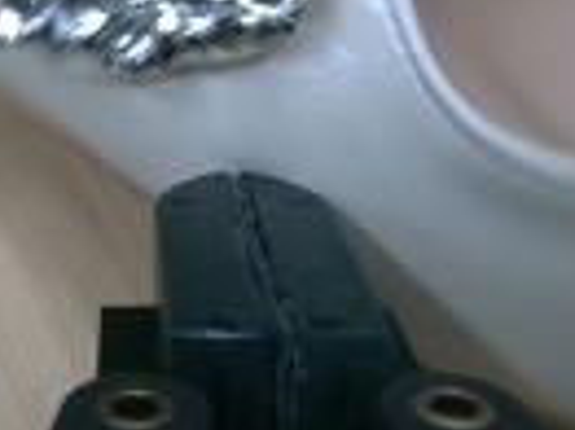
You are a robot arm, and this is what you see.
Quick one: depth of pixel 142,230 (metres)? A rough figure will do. Roughly 0.13 metres.
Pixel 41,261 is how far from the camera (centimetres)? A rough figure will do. Roughly 13 centimetres.
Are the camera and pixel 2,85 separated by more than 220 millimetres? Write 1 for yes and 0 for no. 0
